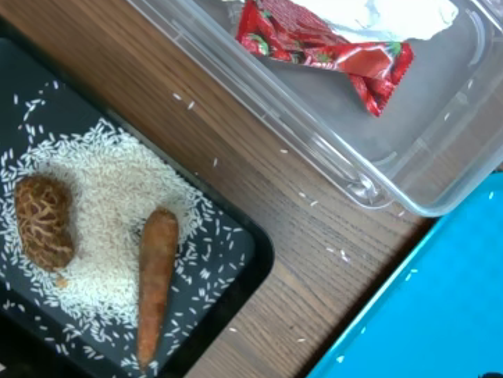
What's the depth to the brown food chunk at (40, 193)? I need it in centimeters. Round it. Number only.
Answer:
31
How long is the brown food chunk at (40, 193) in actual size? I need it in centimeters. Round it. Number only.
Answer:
7
